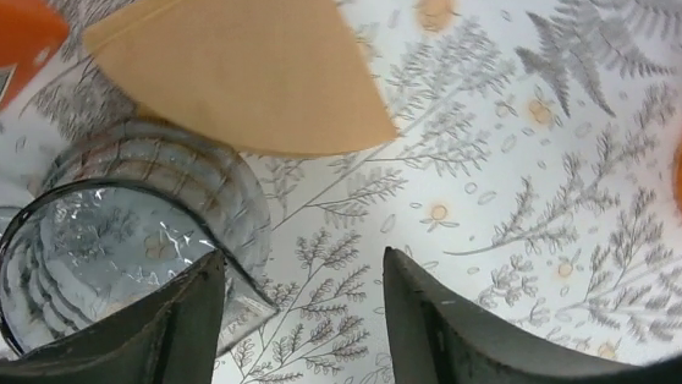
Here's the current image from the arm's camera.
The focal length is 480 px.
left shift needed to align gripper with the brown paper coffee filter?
yes
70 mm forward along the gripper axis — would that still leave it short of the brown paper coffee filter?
yes
